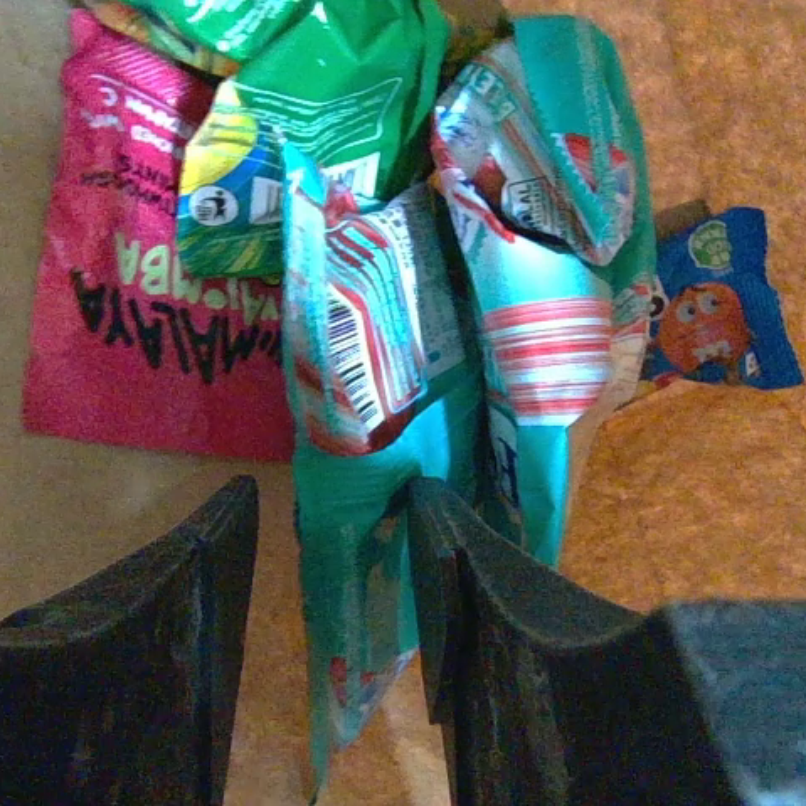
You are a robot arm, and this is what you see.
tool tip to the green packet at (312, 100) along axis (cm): 7.0
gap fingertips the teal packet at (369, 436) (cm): 1.6
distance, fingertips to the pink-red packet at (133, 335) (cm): 6.3
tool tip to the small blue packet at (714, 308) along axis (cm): 8.0
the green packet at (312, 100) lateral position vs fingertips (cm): left: 0.4
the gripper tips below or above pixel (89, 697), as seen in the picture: above
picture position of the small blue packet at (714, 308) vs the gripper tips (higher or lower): higher
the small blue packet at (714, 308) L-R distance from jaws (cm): right: 12.4
